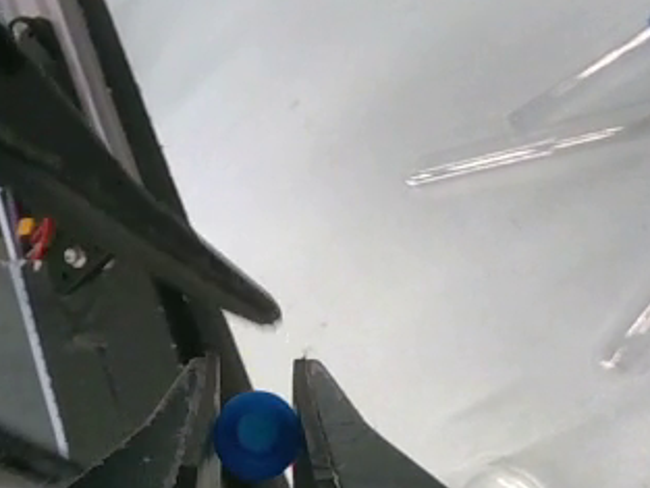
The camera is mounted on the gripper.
* **distance the surface at column 619, row 30 to the surface at column 331, row 320 (centimeters):** 18
* **closer to camera (the surface at column 619, row 30 vs the surface at column 163, row 312):** surface at column 619, row 30
* **the surface at column 32, row 241 depth (from camera) (centimeters):** 56
* **range to the surface at column 378, row 46 (centimeters):** 41
* **lens-to-surface at column 412, row 283 distance (centimeters):** 38
* **range to the surface at column 331, row 320 (centimeters):** 41
* **the surface at column 163, row 252 distance from lens (centimeters):** 17
